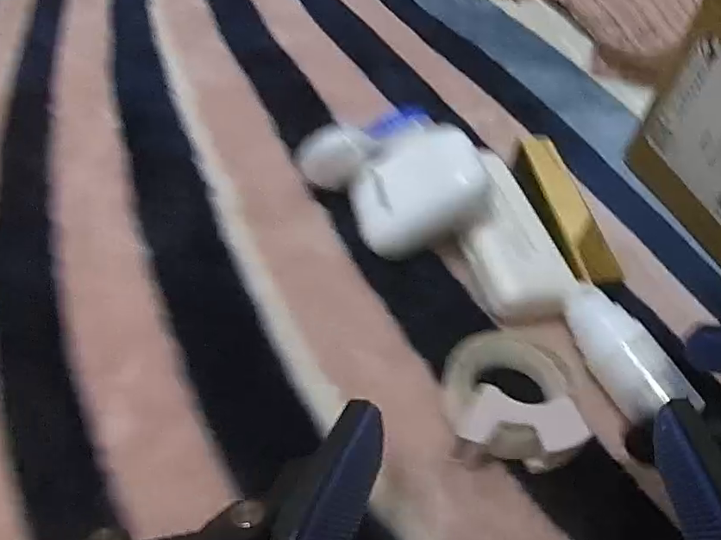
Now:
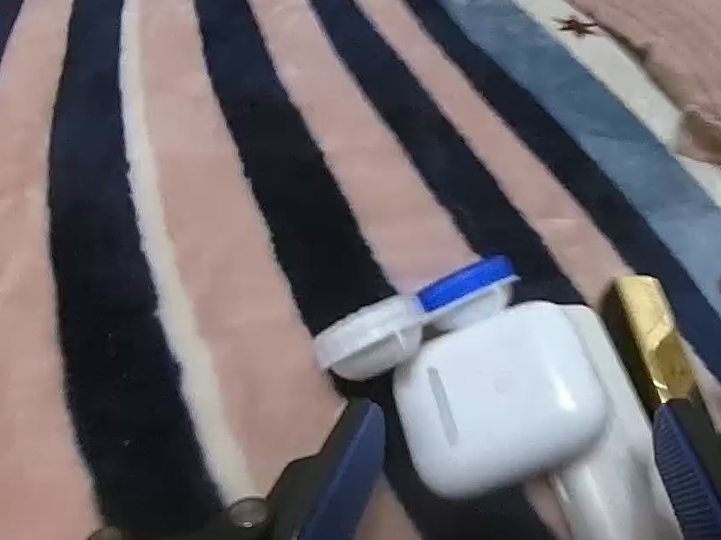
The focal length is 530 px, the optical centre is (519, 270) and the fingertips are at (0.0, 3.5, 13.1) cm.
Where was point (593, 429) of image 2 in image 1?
[480, 193]
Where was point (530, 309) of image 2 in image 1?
[442, 133]
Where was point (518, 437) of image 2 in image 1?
[430, 203]
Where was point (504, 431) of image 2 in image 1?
[421, 201]
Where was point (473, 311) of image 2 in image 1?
[402, 140]
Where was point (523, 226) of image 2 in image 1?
[454, 116]
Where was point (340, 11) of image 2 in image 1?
out of view
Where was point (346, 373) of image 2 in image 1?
[320, 182]
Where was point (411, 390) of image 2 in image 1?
[361, 185]
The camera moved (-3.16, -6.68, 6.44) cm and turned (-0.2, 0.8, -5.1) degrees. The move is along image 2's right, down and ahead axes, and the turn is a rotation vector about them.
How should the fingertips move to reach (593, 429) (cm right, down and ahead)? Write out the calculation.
In image 1: (480, 193)
Lens distortion: small
Without the rotation = (480, 193) rotated by (0.2, -0.8, 5.1) degrees = (480, 188)
Disparity in y = 188 - 429 = -241 px
Pixels from centre = 188 - 270 = -82 px
Depth = (focal length * move down - pixels from centre * move ahead) / disparity = (530 * (-6.68) - (-82) * 6.44) / (-241) = (-3540.4 - (-528.08)) / (-241) = -3012.32 / (-241) = 12.5 cm
Right of the camera ≈ 1.8 cm
Down from the camera ≈ 3.9 cm
Offset = (right, down, depth) - fingertips = (1.8, 3.9, 12.5) - (0.0, 3.5, 13.1) = (1.8, 0.4, -0.6) cm
Between the fingers? yes
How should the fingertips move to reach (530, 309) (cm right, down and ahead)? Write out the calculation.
In image 1: (442, 133)
Lens distortion: small
Without the rotation = (442, 133) rotated by (0.2, -0.8, 5.1) degrees = (447, 124)
Disparity in y = 124 - 309 = -185 px
Pixels from centre = 124 - 270 = -146 px
Depth = (focal length * move down - pixels from centre * move ahead) / disparity = (530 * (-6.68) - (-146) * 6.44) / (-185) = (-3540.4 - (-940.24)) / (-185) = -2600.16 / (-185) = 14.1 cm
Right of the camera = (x - centre x) * depth / focal length = (530 - 519) * 14.1 / 530 = 0.3 cm
Down from the camera = (y - centre y) * depth / focal length = (309 - 270) * 14.1 / 530 = 1.0 cm
Offset = (right, down, depth) - fingertips = (0.3, 1.0, 14.1) - (0.0, 3.5, 13.1) = (0.3, -2.5, 1.0) cm
Between the fingers? no
